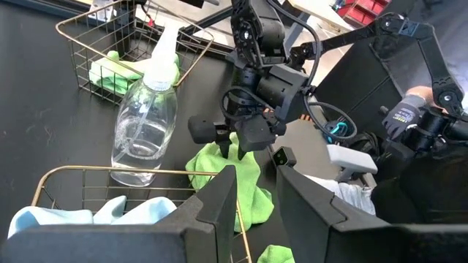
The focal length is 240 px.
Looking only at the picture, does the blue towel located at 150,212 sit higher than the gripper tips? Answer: No.
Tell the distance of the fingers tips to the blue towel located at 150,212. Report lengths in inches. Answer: About 5.1 in.
